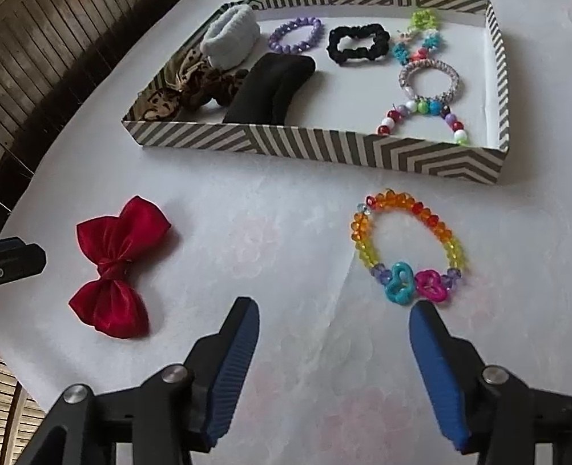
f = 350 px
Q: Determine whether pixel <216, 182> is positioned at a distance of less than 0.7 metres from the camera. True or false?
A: True.
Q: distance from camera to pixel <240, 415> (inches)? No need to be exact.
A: 7 inches.
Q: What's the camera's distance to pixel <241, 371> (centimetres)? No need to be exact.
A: 10 centimetres.
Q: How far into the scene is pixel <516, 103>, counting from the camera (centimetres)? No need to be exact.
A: 23 centimetres.
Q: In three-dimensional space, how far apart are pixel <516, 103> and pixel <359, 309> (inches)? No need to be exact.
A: 8 inches.
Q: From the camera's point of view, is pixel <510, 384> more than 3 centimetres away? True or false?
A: True.
